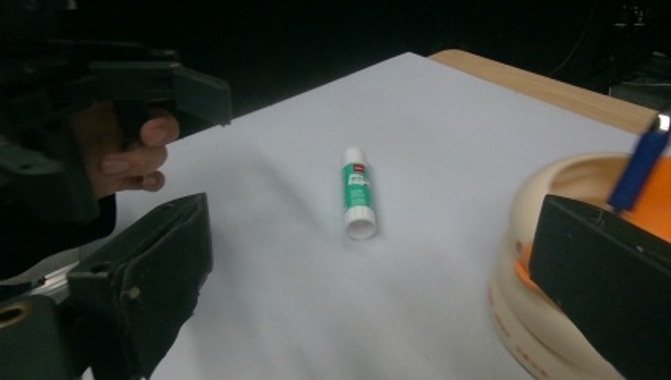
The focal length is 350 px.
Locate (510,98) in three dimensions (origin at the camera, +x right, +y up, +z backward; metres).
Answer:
(0.211, 0.109, -0.413)

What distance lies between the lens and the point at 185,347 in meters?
0.229

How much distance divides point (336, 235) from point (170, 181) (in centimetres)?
20.4

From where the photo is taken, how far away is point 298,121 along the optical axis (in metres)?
0.434

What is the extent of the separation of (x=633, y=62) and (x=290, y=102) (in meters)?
1.836

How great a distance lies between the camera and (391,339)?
0.216 meters

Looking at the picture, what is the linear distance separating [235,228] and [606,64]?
1.772 m

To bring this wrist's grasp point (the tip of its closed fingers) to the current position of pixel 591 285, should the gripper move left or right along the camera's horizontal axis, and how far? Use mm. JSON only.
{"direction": "right", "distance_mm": 46}

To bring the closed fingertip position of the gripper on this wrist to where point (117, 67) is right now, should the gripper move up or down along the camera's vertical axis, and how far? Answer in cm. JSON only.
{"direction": "up", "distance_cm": 7.3}

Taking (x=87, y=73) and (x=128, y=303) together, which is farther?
(x=87, y=73)

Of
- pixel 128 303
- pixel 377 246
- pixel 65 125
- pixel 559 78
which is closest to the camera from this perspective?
pixel 128 303

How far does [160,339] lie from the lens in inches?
2.42

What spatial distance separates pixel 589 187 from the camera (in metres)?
0.190

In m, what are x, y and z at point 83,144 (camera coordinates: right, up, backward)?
(-0.151, 0.027, -0.204)

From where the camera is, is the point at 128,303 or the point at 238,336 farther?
the point at 238,336

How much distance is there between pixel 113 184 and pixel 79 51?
0.275 feet

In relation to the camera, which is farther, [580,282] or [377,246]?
[377,246]

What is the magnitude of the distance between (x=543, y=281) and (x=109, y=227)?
0.292m

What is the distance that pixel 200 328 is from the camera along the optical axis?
23.8 centimetres

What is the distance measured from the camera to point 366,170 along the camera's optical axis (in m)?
0.315

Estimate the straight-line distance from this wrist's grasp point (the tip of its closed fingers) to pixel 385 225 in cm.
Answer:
18.0

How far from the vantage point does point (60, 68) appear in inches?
6.87

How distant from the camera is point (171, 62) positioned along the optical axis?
201 millimetres

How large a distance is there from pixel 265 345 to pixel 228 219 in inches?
5.13

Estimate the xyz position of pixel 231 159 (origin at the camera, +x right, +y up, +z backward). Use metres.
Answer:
(-0.117, 0.034, -0.389)

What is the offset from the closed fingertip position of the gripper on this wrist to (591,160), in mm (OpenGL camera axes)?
(124, 21, -65)

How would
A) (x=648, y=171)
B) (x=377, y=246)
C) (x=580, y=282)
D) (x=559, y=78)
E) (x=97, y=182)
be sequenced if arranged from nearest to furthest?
(x=580, y=282) < (x=648, y=171) < (x=97, y=182) < (x=377, y=246) < (x=559, y=78)
